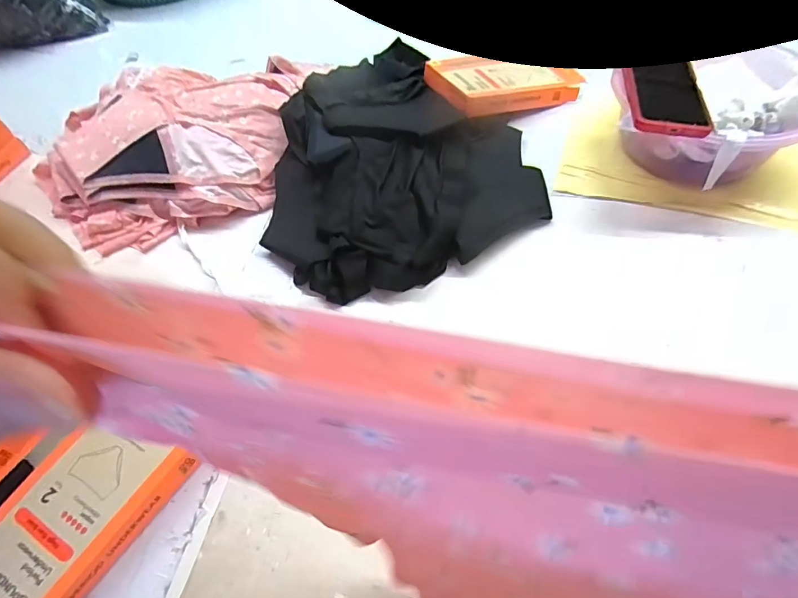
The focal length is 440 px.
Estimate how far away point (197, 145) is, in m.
0.55
